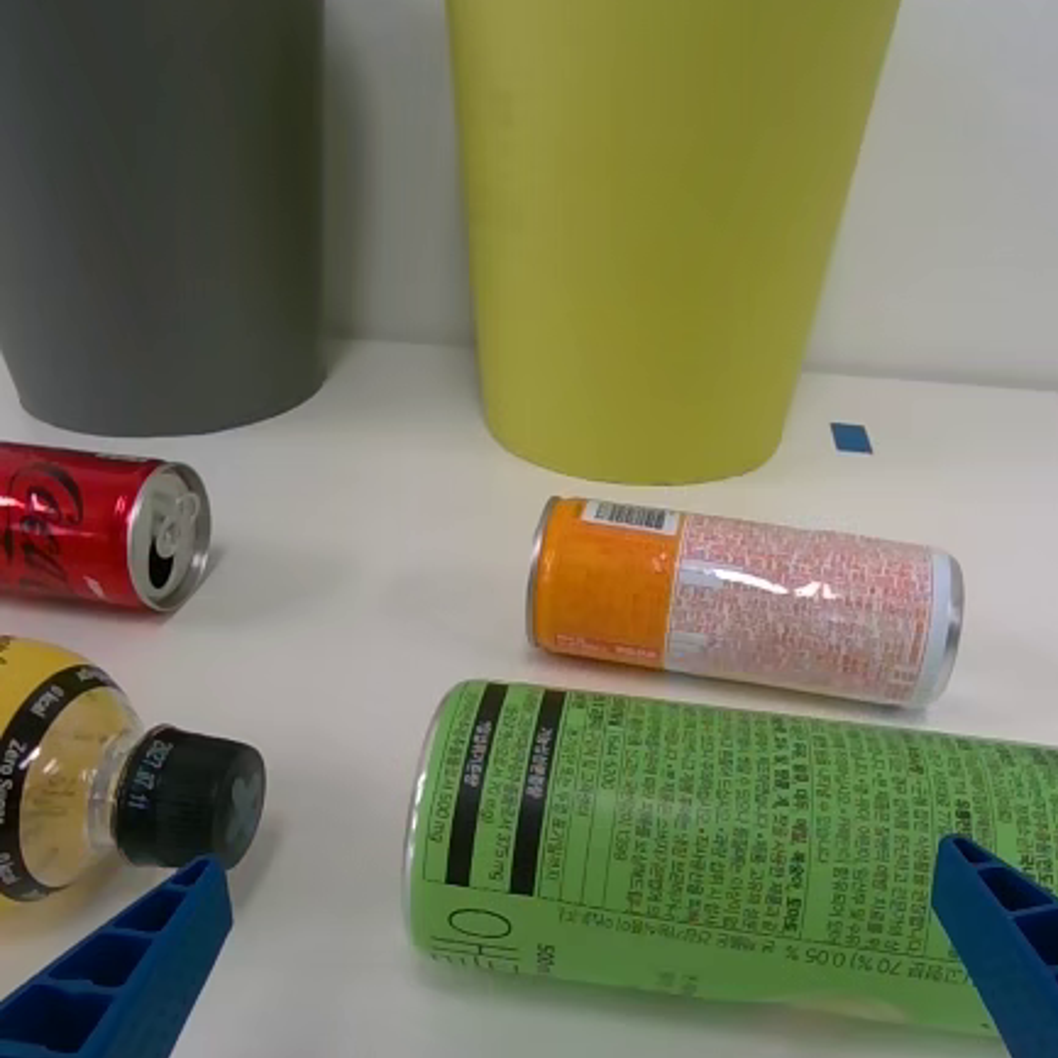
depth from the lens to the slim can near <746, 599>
0.294 metres

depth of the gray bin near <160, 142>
0.389 metres

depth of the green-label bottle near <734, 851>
0.188 metres

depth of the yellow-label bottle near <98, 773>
0.213 metres

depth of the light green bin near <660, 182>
0.367 metres

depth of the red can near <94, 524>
0.311 metres

